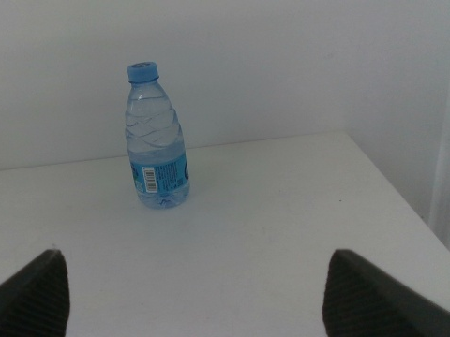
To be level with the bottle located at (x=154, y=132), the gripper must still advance 33.6 centimetres.
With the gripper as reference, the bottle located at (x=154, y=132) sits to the left.
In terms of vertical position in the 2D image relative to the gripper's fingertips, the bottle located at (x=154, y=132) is further up.
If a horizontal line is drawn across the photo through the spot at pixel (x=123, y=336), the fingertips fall above it.
